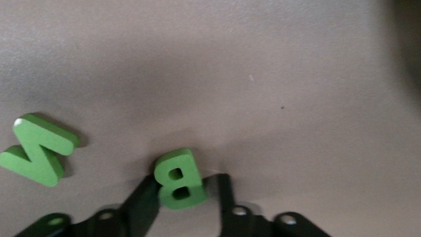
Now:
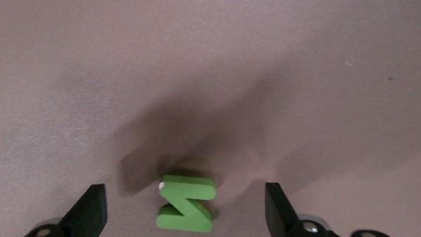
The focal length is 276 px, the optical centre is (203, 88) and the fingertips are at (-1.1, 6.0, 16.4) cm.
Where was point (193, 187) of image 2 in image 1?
[51, 136]
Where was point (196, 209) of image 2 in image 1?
[46, 160]
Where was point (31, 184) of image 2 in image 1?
out of view
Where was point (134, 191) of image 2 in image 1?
out of view
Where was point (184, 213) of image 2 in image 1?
[32, 159]
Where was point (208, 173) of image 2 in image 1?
[74, 128]
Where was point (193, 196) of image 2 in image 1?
[48, 146]
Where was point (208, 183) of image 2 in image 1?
[69, 137]
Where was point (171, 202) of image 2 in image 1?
[22, 143]
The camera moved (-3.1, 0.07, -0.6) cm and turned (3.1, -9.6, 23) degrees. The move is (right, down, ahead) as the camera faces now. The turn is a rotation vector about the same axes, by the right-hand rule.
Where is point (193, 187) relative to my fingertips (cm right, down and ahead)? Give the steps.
Match in image 1: (51, 136)
Lens distortion: small
Corrected for the turn = (51, 136) rotated by (-3.1, 9.6, -23) degrees = (135, 192)
Parallax in x = 135 - 193 = -58 px
Pixels from centre = 135 - 203 = -68 px
Depth = (focal length * move right - pixels from centre * move ahead) / parallax = (276 * (-3.1) - (-68) * (-0.6)) / (-58) = (-855.6 - 40.8) / (-58) = -896.4 / (-58) = 15.5 cm
Right of the camera = (x - centre x) * depth / focal length = (193 - 203) * 15.5 / 276 = -0.6 cm
Down from the camera = (y - centre y) * depth / focal length = (187 - 88) * 15.5 / 276 = 5.6 cm
Offset = (right, down, depth) - fingertips = (-0.6, 5.6, 15.5) - (-1.1, 6.0, 16.4) = (0.5, -0.4, -0.9) cm
Between the fingers? yes
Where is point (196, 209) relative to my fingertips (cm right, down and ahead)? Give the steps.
Match in image 1: (46, 160)
Lens distortion: small
Corrected for the turn = (46, 160) rotated by (-3.1, 9.6, -23) degrees = (139, 215)
Parallax in x = 139 - 196 = -57 px
Pixels from centre = 139 - 203 = -64 px
Depth = (focal length * move right - pixels from centre * move ahead) / parallax = (276 * (-3.1) - (-64) * (-0.6)) / (-57) = (-855.6 - 38.4) / (-57) = -894 / (-57) = 15.7 cm
Right of the camera = (x - centre x) * depth / focal length = (196 - 203) * 15.7 / 276 = -0.4 cm
Down from the camera = (y - centre y) * depth / focal length = (209 - 88) * 15.7 / 276 = 6.9 cm
Offset = (right, down, depth) - fingertips = (-0.4, 6.9, 15.7) - (-1.1, 6.0, 16.4) = (0.7, 0.9, -0.7) cm
Between the fingers? yes
